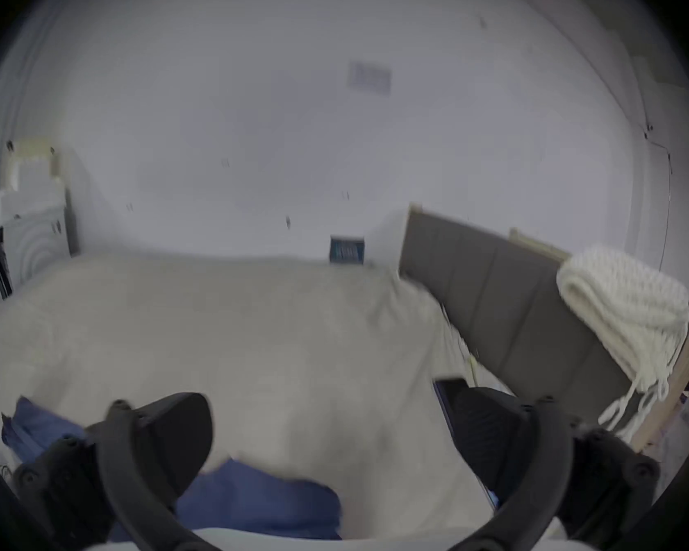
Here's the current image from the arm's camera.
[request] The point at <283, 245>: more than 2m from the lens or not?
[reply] Nope.
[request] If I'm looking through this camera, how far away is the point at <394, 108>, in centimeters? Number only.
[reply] 100.2
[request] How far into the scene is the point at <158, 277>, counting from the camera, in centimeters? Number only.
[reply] 85.3
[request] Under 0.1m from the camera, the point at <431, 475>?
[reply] Nope.
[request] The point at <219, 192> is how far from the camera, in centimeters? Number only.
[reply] 102.2
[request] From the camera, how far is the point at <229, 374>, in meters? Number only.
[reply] 0.437
